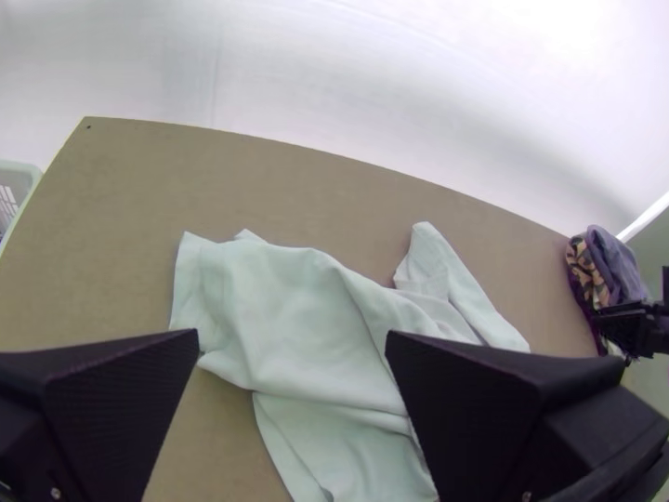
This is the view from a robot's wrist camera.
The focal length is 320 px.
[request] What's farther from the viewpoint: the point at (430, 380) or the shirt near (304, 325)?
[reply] shirt near (304, 325)
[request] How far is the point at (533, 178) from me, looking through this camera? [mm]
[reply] 578
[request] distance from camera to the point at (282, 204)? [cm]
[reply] 37.9
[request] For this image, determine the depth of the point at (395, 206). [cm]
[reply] 44.4
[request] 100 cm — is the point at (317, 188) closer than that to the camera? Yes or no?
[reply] Yes.
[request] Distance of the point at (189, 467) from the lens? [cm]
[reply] 20.6
